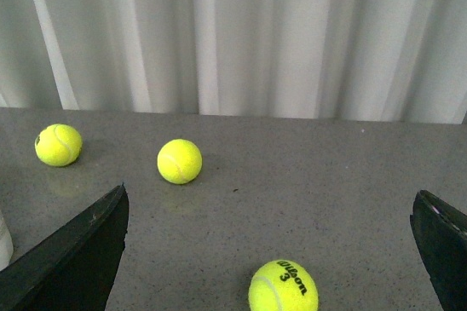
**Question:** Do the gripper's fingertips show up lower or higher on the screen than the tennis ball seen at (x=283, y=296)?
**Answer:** The gripper's fingertips are higher in the photo.

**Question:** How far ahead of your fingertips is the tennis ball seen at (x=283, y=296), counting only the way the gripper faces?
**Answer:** About 4.4 in along the axis.

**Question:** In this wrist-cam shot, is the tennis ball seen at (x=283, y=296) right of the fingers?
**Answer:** yes

